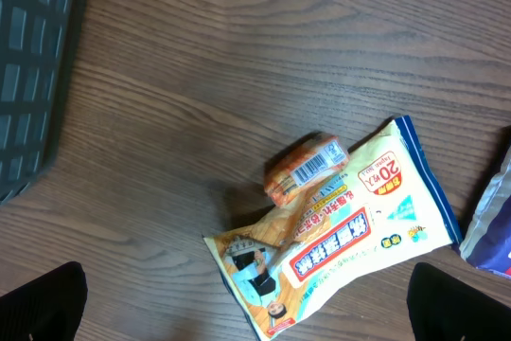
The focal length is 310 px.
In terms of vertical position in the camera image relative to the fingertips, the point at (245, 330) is further down.
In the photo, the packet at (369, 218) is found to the right of the gripper.
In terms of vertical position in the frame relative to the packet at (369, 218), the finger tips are further down.
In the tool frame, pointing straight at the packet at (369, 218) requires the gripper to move down.
